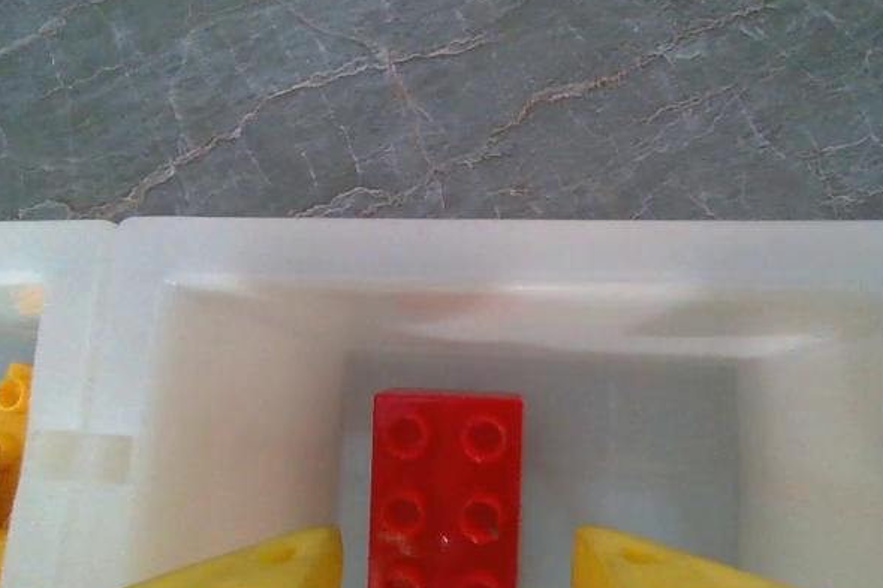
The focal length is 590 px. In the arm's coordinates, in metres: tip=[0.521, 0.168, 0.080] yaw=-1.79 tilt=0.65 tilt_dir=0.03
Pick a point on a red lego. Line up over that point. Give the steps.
Red lego: pixel (446, 534)
Where the gripper would land: (472, 540)
Error right in the image ≈ -0.004 m
Error up in the image ≈ 0.000 m
Image right, in the arm's axes = (cos(yaw), sin(yaw)) = (cos(-1.79), sin(-1.79)) = (-0.217, -0.976)
Image up, in the arm's axes = (-sin(yaw), cos(yaw)) = (0.976, -0.217)
Move = error right * image right + error up * image up = -0.004 * (-0.217, -0.976) + 0.000 * (0.976, -0.217) = (0.001, 0.004) m
Goal = tip + move = (0.521, 0.168) + (0.001, 0.004) = (0.522, 0.172) m
Length of the move = sqrt(0.001^2 + 0.004^2) = 0.004 m
Lined up already (within 0.02 m)? 0.004 < 0.02, so yes
